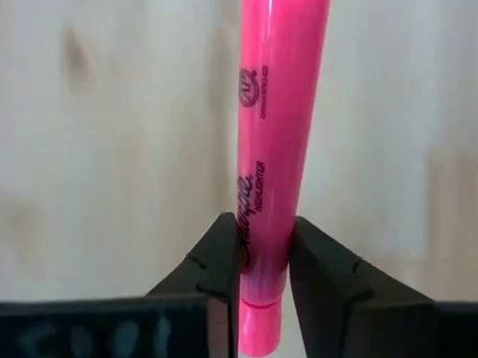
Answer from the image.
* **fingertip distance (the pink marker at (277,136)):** 1.7 in.
